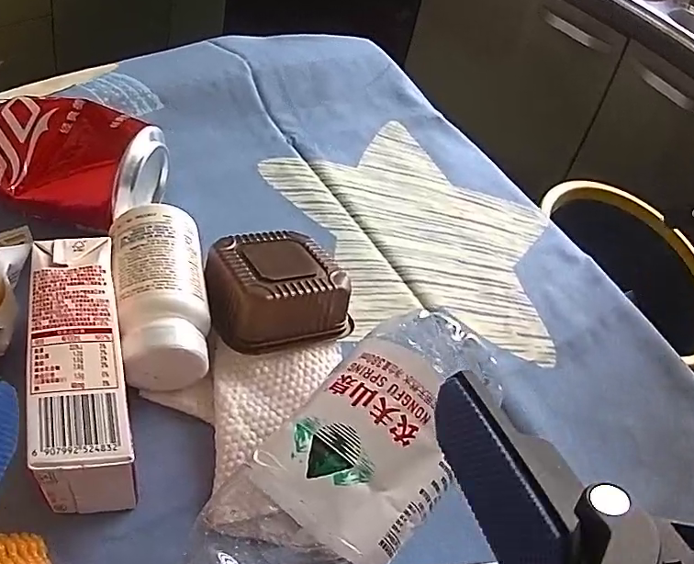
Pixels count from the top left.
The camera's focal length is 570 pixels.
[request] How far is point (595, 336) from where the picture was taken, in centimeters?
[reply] The camera is 34.7 centimeters from point (595, 336).
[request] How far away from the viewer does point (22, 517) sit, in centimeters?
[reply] About 19.1 centimeters.
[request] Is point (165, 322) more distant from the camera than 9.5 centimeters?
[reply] yes
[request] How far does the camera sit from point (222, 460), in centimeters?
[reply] That's 22.5 centimeters.
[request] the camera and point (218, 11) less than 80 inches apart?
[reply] yes
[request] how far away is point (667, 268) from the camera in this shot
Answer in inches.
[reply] I'd estimate 22.0 inches.
